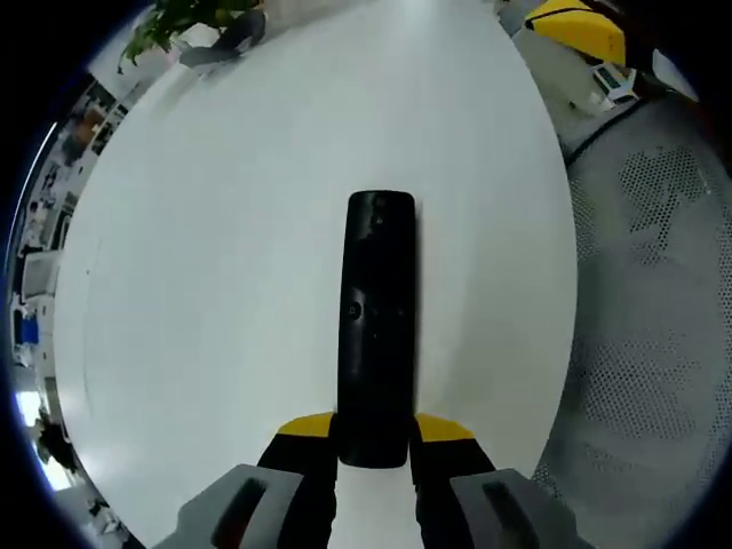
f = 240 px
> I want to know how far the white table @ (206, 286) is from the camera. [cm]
Approx. 14.2 centimetres
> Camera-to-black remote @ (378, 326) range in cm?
Approx. 11.5 centimetres
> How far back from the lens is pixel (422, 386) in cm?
Approx. 12.7 centimetres
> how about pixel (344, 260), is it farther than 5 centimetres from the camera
Yes
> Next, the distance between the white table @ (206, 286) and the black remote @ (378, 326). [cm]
Approx. 12.8 centimetres
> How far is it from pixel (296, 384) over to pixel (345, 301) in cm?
Approx. 6.1 centimetres
